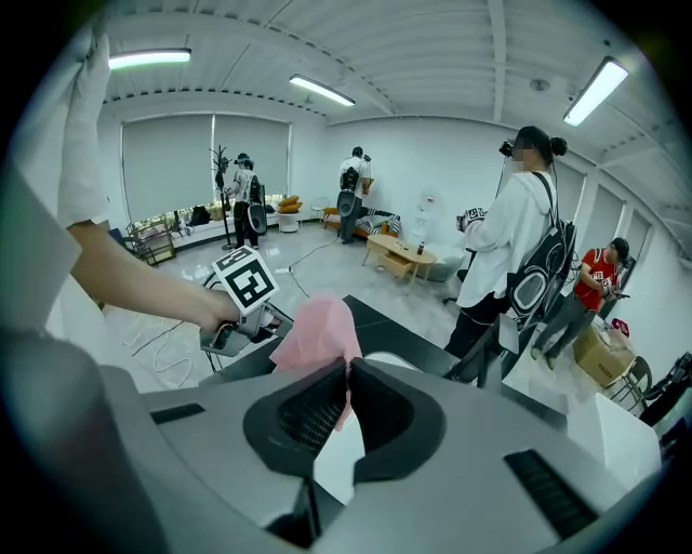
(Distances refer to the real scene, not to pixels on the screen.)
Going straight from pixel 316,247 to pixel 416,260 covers 1.77 m.
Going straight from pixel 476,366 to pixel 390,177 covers 3.52 m.
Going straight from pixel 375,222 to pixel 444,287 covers 1.66 m.
